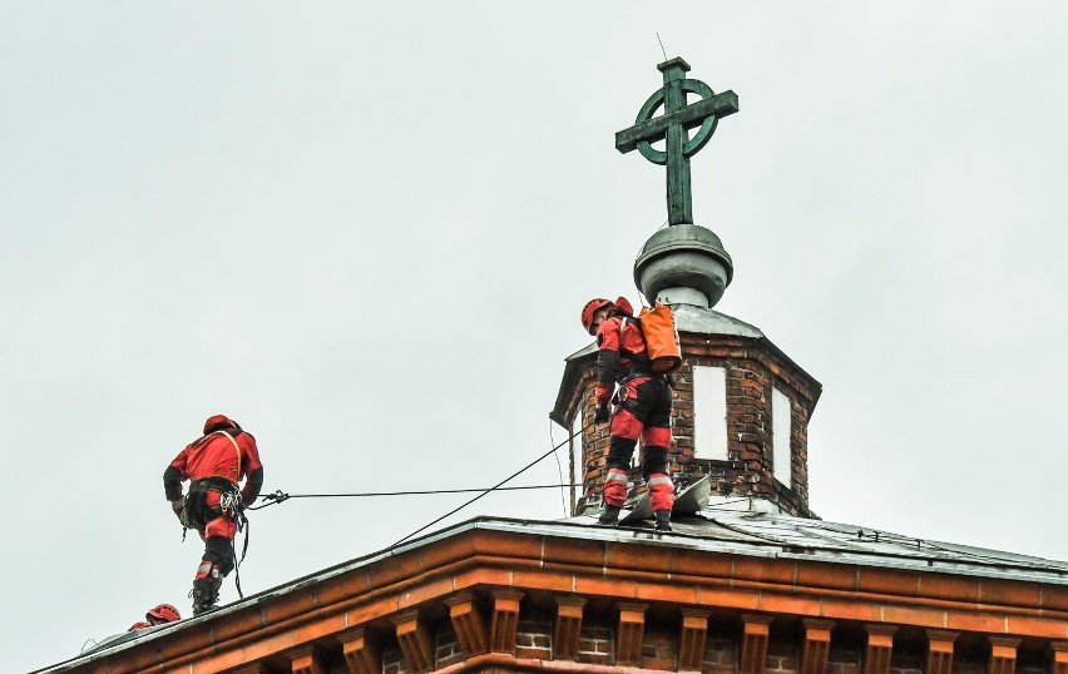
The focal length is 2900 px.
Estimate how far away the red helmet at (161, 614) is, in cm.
2735.9
